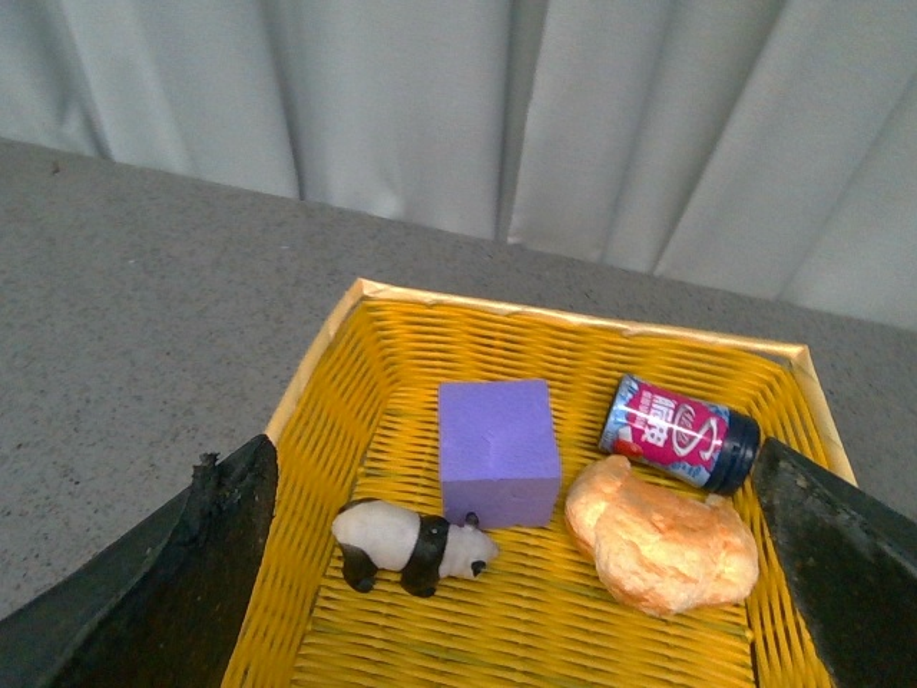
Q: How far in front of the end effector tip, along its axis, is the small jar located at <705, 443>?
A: 15.7 cm.
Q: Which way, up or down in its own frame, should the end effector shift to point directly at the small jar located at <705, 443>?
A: Go down.
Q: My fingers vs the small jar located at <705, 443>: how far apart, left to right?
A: Probably 12.1 cm to the right.
